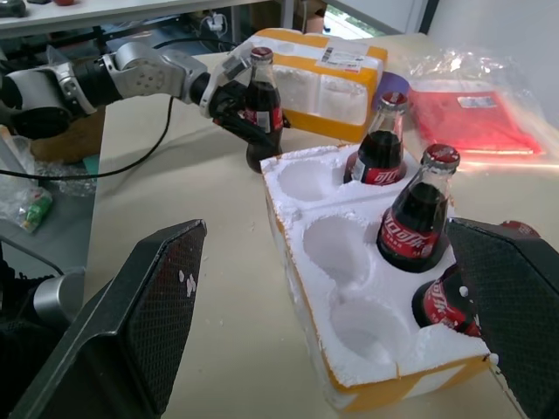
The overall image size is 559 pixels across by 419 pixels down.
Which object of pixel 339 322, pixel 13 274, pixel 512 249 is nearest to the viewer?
pixel 512 249

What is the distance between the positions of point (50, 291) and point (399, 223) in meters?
0.44

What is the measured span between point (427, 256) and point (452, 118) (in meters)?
0.36

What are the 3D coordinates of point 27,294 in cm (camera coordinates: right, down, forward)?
(-30.6, 10.6, 42.1)

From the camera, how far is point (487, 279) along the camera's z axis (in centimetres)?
8.3

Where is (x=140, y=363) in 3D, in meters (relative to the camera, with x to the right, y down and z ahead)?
(-0.024, 0.027, 0.060)

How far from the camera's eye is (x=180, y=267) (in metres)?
0.08

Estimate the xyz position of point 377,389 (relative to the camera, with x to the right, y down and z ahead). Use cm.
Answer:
(7.2, 12.7, 24.1)

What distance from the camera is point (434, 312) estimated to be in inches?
10.45

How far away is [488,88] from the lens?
0.64 meters

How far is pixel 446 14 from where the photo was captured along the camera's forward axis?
898mm

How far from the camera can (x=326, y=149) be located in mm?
395

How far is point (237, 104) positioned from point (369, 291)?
0.28 meters

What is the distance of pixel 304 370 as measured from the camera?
317 mm

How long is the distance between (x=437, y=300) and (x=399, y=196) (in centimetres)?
9.2

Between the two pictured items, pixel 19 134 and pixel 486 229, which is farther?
pixel 19 134

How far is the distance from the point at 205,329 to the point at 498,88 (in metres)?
0.66

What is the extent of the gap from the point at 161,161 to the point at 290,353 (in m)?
0.34

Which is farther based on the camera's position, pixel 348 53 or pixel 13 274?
pixel 348 53

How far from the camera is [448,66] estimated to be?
660 millimetres

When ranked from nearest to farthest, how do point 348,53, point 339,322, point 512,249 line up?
point 512,249, point 339,322, point 348,53

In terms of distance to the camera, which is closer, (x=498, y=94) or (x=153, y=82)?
(x=153, y=82)

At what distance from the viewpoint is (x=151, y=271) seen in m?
0.07
